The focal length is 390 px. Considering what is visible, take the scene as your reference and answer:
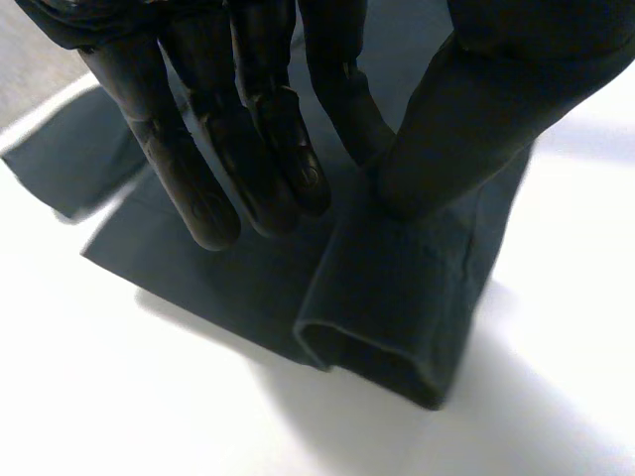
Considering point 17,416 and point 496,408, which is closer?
point 496,408

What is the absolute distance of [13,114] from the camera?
25.34 inches

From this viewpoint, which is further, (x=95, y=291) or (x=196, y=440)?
(x=95, y=291)

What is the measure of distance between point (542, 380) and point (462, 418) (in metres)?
0.06

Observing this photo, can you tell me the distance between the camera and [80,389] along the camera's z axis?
299 mm

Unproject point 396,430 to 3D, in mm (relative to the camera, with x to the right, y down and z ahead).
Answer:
(49, 121, 246)

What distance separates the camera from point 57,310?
345 mm

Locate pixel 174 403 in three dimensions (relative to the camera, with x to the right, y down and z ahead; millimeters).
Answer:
(-105, 117, 281)

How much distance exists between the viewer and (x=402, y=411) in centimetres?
25.2

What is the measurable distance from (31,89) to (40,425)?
1.958ft

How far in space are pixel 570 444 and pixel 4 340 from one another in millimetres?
438

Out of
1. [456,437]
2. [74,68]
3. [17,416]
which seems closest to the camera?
[456,437]

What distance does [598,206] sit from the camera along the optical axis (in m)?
0.32

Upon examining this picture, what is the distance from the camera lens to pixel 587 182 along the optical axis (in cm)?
33.2

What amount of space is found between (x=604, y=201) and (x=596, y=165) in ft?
0.14

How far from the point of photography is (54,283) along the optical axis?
36.3cm

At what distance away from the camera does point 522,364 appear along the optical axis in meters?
0.26
